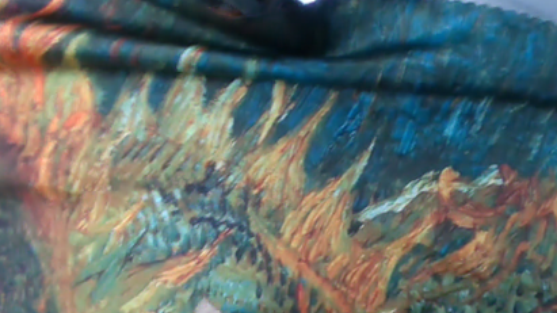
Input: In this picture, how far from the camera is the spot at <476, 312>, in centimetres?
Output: 38.4 centimetres
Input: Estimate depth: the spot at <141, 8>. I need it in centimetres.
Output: 41.4 centimetres
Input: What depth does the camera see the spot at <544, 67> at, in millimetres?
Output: 345 millimetres
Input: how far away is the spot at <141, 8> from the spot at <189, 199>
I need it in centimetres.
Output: 12.9 centimetres
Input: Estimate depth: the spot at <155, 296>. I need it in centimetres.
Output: 42.1 centimetres
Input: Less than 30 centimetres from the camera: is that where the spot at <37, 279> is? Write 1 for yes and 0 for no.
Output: 0
